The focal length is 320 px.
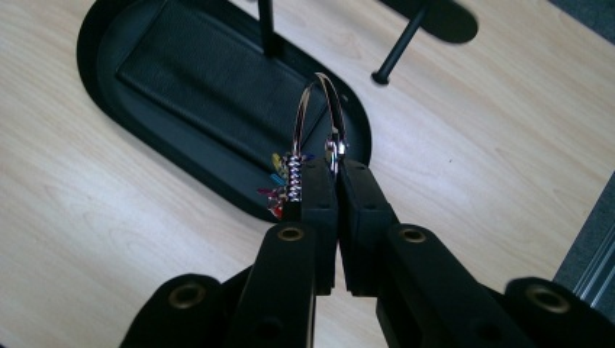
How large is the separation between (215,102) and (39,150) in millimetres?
175

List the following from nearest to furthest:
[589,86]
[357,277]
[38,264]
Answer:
[357,277] < [38,264] < [589,86]

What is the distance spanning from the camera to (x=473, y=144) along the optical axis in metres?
0.333

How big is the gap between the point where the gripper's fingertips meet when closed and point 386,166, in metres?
0.226

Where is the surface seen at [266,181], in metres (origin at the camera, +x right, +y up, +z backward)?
(-0.041, -0.008, -0.315)

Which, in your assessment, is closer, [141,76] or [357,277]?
[357,277]

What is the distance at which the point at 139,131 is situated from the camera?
0.308 m

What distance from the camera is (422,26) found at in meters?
0.150

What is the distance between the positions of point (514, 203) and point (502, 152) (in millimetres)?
55

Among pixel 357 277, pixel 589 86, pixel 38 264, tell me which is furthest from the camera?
pixel 589 86

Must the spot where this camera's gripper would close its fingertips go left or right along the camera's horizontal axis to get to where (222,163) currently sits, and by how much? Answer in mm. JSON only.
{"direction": "left", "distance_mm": 93}

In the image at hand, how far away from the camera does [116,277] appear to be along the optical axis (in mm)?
302

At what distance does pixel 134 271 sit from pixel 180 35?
0.239m

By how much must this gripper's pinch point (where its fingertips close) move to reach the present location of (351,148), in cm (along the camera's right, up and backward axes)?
(3.7, 3.2, -20.8)

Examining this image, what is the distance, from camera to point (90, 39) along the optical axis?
0.973 ft

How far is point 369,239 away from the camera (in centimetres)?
8.0

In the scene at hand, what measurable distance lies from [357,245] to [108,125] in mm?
318

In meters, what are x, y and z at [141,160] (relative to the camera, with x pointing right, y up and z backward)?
(-0.163, 0.013, -0.310)

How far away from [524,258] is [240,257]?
0.294 m

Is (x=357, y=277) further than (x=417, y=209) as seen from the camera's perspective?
No

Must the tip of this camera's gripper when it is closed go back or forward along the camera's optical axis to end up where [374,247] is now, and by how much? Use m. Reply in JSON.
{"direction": "back", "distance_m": 0.032}

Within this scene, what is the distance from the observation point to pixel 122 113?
0.308 metres

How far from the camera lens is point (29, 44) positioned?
0.309 meters

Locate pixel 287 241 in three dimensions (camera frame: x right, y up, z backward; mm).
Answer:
(-4, -15, -71)

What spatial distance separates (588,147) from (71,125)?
0.539m

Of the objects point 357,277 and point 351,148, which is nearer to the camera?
point 357,277

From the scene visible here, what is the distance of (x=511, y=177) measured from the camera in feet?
1.092
